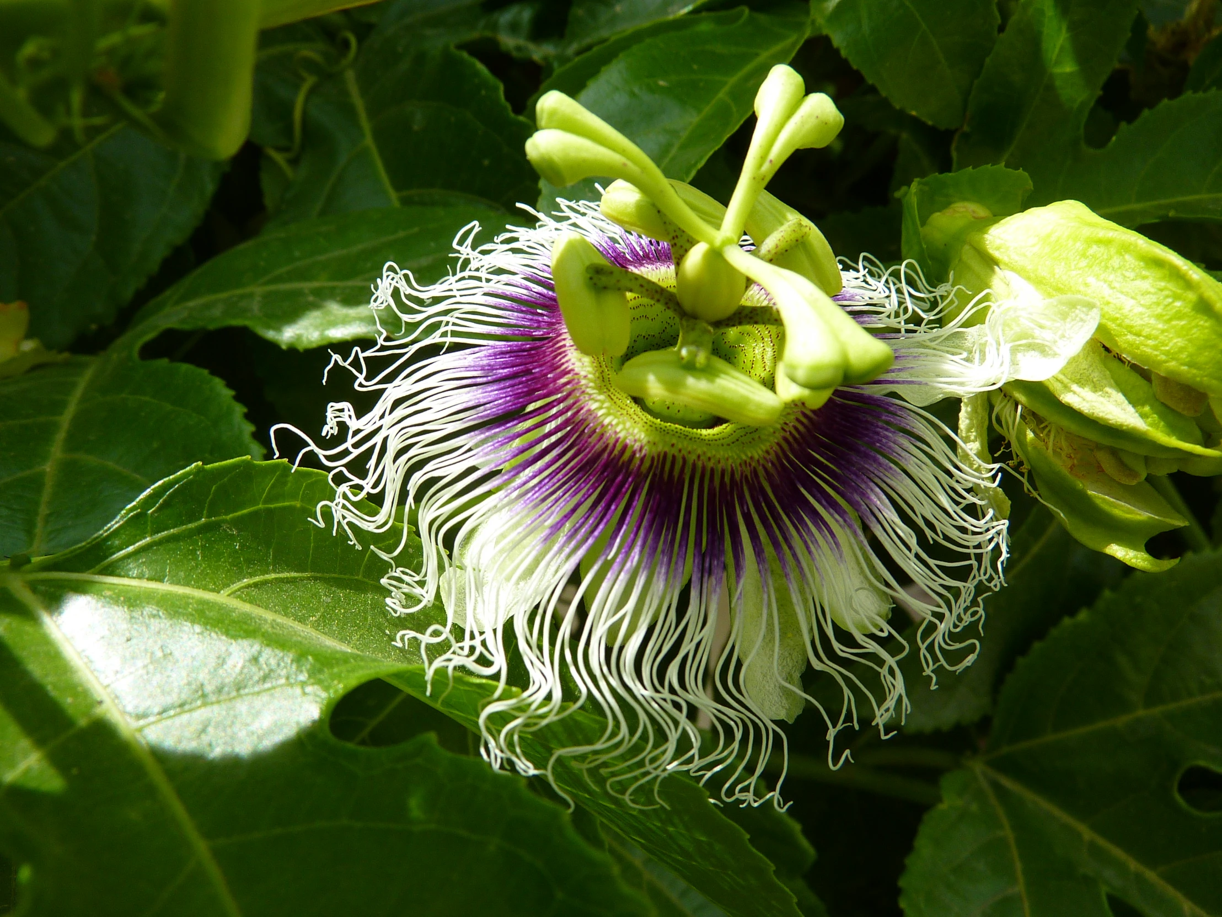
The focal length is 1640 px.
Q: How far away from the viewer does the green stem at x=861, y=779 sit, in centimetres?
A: 16.9 centimetres
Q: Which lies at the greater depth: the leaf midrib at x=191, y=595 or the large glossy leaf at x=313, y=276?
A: the large glossy leaf
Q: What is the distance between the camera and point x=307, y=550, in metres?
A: 0.134 metres
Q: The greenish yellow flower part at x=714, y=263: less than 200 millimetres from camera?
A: yes
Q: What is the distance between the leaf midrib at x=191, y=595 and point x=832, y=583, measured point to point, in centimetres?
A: 5.2 centimetres
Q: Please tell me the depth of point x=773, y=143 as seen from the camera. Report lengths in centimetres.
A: 12.6 centimetres
